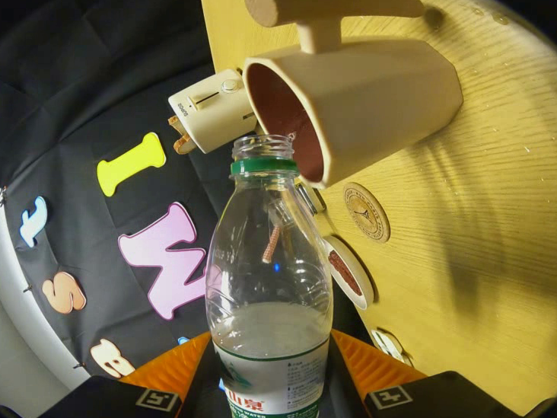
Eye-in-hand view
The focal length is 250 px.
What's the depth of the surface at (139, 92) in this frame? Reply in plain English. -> The estimated depth of the surface at (139, 92) from the camera is 31.2in.
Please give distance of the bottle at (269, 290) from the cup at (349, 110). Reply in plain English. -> The segment joining the bottle at (269, 290) and the cup at (349, 110) has a length of 3.5in.
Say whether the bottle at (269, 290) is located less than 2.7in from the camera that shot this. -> No
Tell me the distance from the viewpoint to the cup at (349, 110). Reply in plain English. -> Looking through the camera, the cup at (349, 110) is about 3.5in away.
